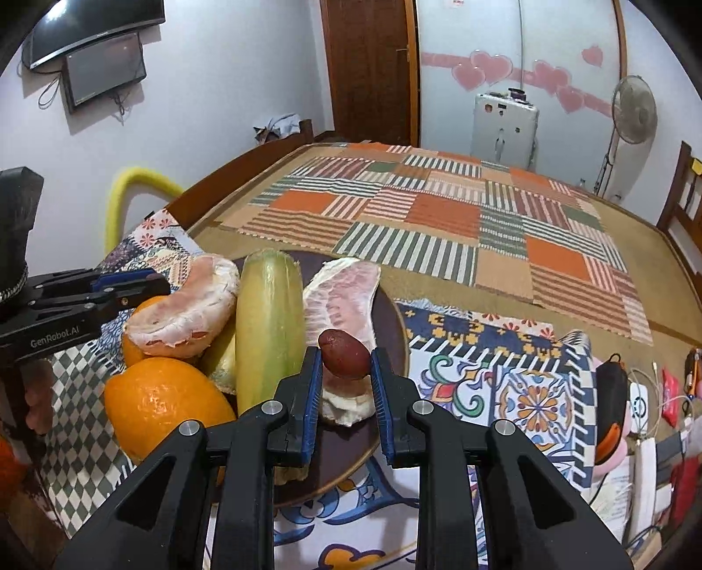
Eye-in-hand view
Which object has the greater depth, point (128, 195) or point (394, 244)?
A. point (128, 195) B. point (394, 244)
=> A. point (128, 195)
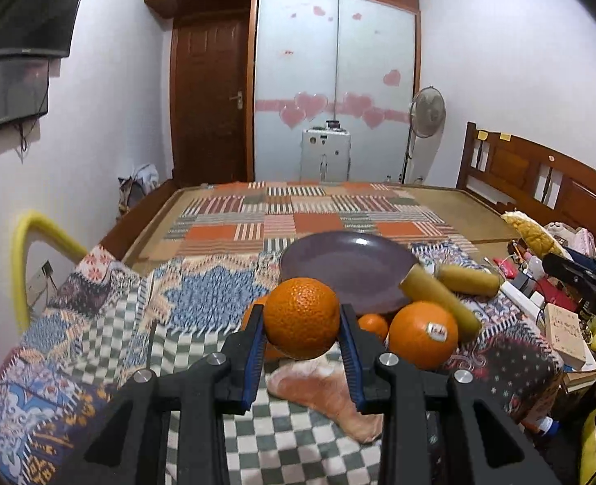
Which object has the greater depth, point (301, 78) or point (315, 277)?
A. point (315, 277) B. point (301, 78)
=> B. point (301, 78)
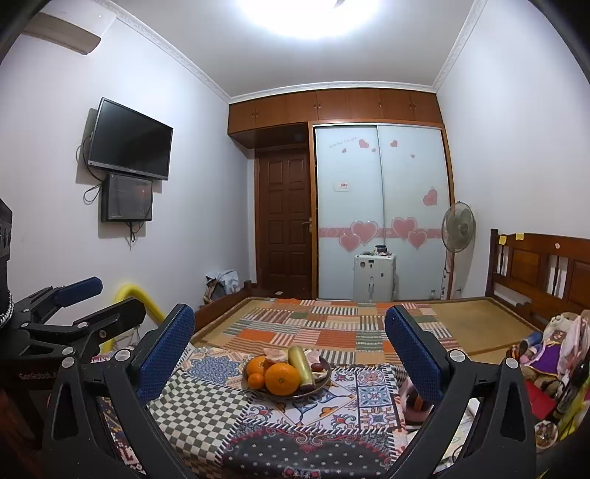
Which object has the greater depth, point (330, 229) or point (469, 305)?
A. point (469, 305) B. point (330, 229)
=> B. point (330, 229)
